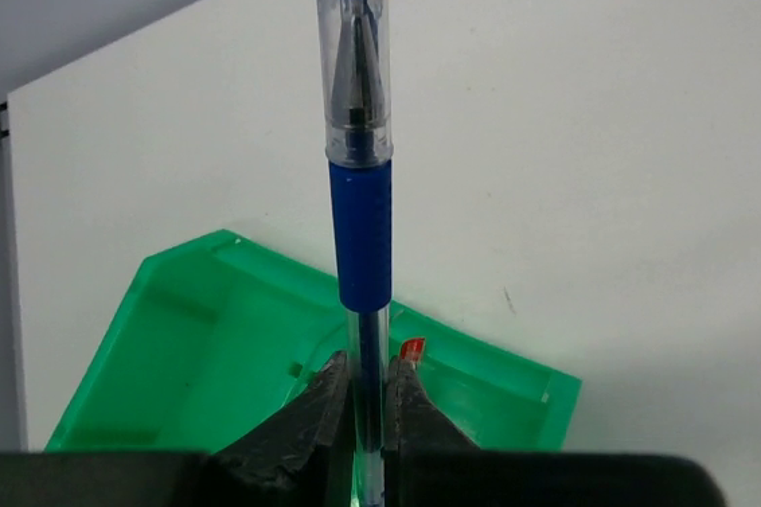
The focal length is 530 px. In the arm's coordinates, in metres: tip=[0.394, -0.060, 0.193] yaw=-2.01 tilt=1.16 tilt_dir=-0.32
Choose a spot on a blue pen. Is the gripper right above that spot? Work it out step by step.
Blue pen: at (354, 12)
Spot straight below the gripper: (461, 411)
Gap right in the picture ≈ 0.023 m, after correcting for the viewing angle (in raw pixels, the point is left of the landing spot)
Gap up in the picture ≈ 0.041 m
Picture right, in the arm's axes = (cos(yaw), sin(yaw)) = (cos(-2.01), sin(-2.01)) = (-0.425, -0.905)
Picture up, in the arm's axes = (-sin(yaw), cos(yaw)) = (0.905, -0.425)
Move = gap right · picture right + gap up · picture up = 0.023 · (-0.425, -0.905) + 0.041 · (0.905, -0.425) = (0.027, -0.038) m
New position = tip + move = (0.394, -0.060) + (0.027, -0.038) = (0.421, -0.098) m
Distance to move = √(0.027² + (-0.038)²) = 0.047 m
Lined up (within 0.02 m)? 0.047 ≥ 0.02, so no
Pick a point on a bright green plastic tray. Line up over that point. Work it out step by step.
Bright green plastic tray: at (225, 326)
Spot straight below the gripper: (461, 411)
Gap right in the picture ≈ -0.155 m
Gap up in the picture ≈ 0.057 m
Picture right, in the arm's axes = (cos(yaw), sin(yaw)) = (cos(-2.01), sin(-2.01)) = (-0.425, -0.905)
Picture up, in the arm's axes = (-sin(yaw), cos(yaw)) = (0.905, -0.425)
Move = gap right · picture right + gap up · picture up = -0.155 · (-0.425, -0.905) + 0.057 · (0.905, -0.425) = (0.117, 0.116) m
New position = tip + move = (0.394, -0.060) + (0.117, 0.116) = (0.511, 0.056) m
Distance to move = √(0.117² + 0.116²) = 0.165 m
Lined up before the move (within 0.02 m)? 0.165 ≥ 0.02, so no
